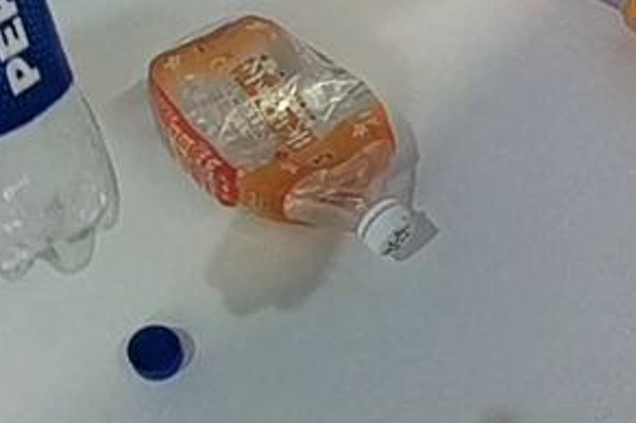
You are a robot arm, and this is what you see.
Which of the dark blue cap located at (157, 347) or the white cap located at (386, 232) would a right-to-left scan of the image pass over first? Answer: The white cap.
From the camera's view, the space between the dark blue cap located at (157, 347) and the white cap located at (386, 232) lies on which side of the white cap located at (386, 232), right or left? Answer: Left.
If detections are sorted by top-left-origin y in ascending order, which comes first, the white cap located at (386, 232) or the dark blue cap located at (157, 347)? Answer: The white cap.
